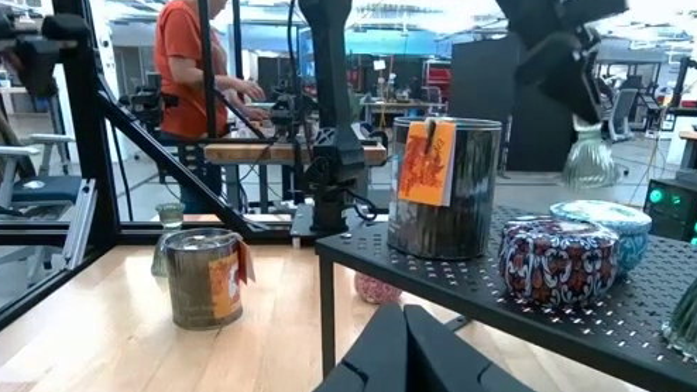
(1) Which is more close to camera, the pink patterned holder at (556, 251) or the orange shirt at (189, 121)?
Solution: the pink patterned holder
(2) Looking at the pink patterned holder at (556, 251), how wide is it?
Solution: ~6.1 cm
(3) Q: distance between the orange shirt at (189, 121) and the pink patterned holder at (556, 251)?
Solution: ~199.2 cm
